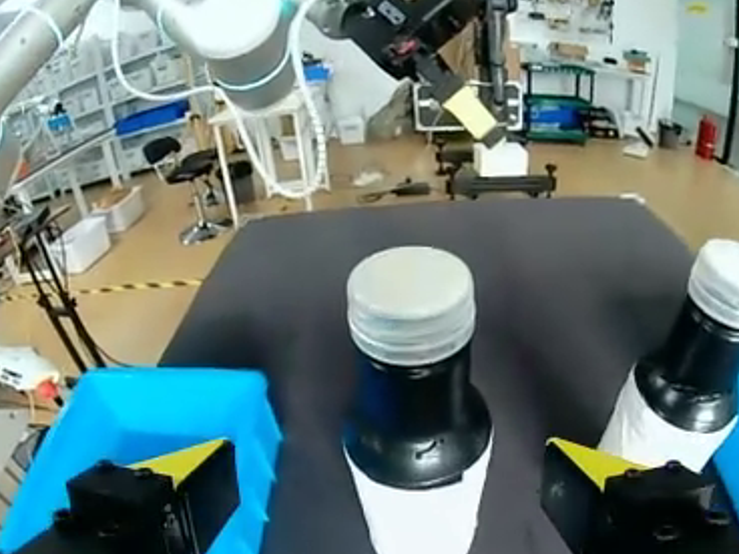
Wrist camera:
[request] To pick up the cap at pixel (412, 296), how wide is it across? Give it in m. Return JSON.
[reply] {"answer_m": 0.036}
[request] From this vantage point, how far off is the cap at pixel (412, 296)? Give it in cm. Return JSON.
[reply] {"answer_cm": 12.0}
